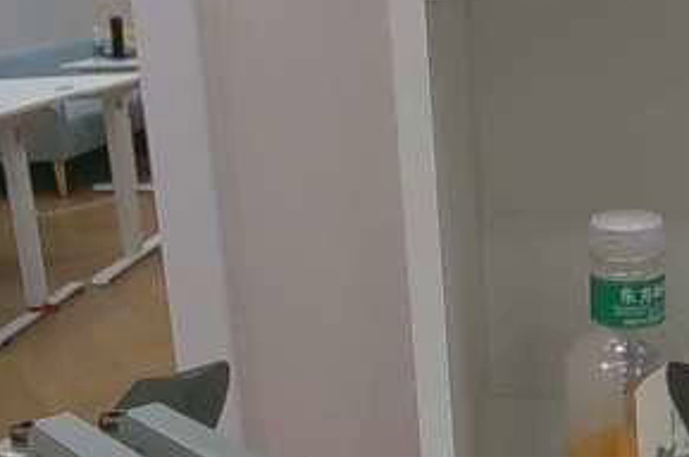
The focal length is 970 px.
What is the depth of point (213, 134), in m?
0.758
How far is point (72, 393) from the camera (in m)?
2.497
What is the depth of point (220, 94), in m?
0.753
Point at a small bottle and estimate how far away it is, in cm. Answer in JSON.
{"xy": [613, 360], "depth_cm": 51.0}
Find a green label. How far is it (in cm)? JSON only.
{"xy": [618, 301], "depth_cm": 50.5}
